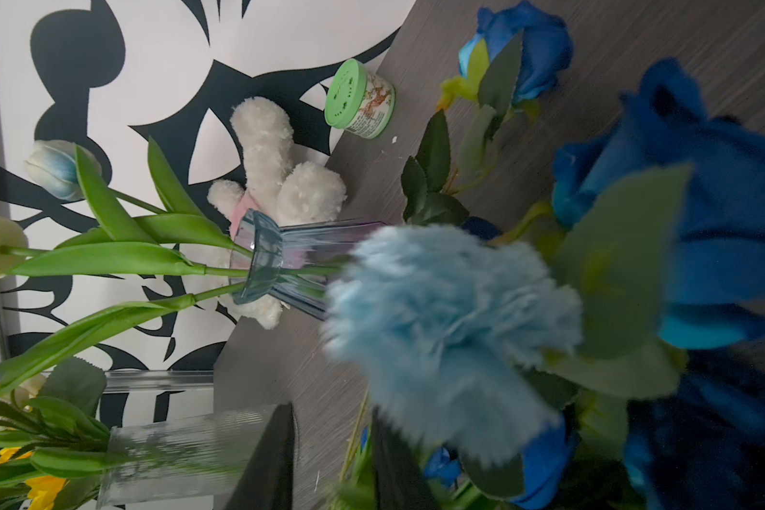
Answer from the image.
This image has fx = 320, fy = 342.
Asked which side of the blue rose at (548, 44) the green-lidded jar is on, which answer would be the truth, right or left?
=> Left.
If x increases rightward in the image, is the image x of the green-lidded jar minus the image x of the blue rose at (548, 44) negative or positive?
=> Negative.
